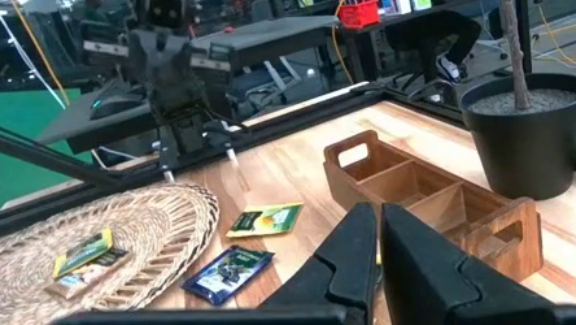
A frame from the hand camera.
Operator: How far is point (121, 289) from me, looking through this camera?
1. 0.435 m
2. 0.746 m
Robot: 1
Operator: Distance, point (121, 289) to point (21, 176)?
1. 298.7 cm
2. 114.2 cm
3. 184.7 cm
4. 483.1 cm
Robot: 1
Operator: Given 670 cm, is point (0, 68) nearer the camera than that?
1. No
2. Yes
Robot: 2
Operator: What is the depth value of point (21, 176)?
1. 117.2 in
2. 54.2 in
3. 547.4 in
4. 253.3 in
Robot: 1
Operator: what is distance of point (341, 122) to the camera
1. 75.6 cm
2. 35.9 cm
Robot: 1
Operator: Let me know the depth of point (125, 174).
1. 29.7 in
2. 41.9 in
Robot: 1
